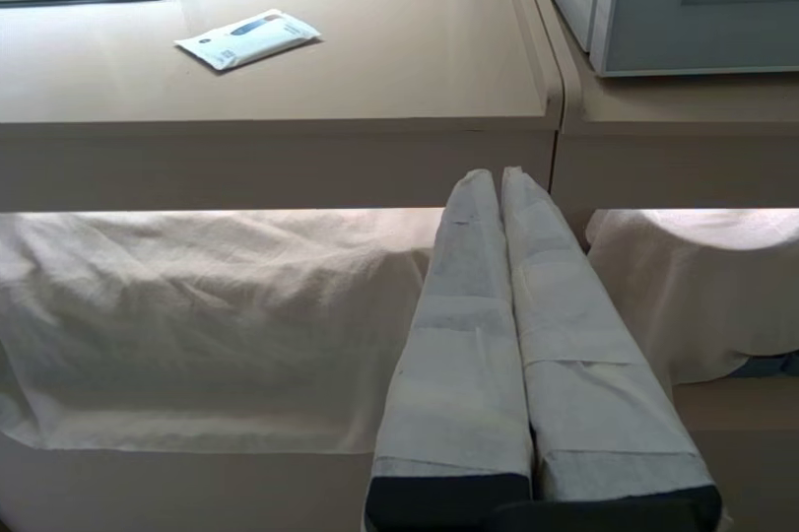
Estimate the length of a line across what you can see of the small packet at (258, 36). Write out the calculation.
True span ~ 12.0 cm
Endpoints: (198, 57), (303, 22)
Apparent span = sqrt((303 - 198)**2 + (57 - 22)**2) = 111 px
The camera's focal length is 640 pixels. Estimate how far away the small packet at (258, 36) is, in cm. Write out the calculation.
Distance from the camera = focal length * true span / apparent span = 640 * 12.0 / 111 = 69.2 cm
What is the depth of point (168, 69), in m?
0.633
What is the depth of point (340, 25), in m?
0.721
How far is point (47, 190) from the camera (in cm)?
60.2
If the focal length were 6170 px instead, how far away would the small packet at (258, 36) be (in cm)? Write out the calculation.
Distance from the camera = focal length * true span / apparent span = 6170 * 12.0 / 111 = 667.0 cm
